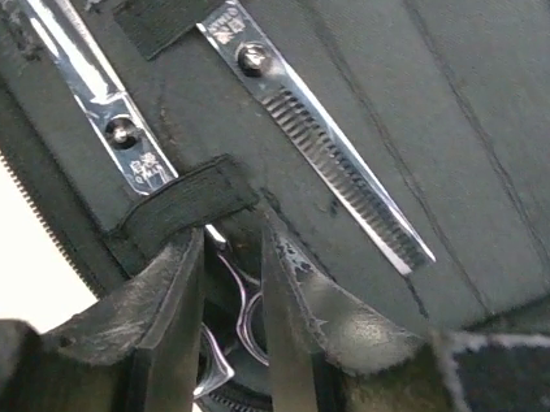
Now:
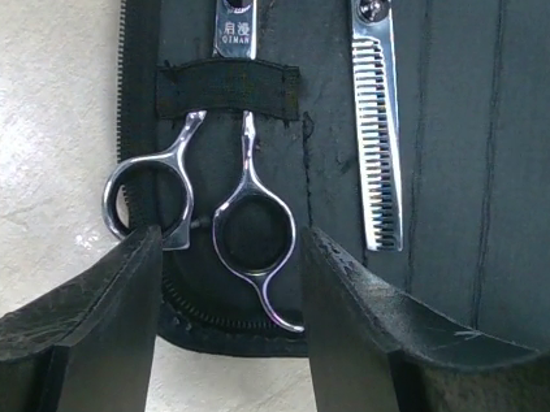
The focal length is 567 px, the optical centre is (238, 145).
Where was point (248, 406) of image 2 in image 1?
out of view
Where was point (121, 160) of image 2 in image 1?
out of view
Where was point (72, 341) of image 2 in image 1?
on the gripper
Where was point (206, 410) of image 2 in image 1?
out of view
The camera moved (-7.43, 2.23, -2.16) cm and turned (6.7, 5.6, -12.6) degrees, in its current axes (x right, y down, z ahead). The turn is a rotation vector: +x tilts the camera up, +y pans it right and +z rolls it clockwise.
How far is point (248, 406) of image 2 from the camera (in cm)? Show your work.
In image 1: out of view, so can't triangulate
Depth ≈ 18.0 cm
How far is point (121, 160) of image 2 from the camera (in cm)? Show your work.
In image 1: out of view, so can't triangulate
Depth ≈ 16.5 cm
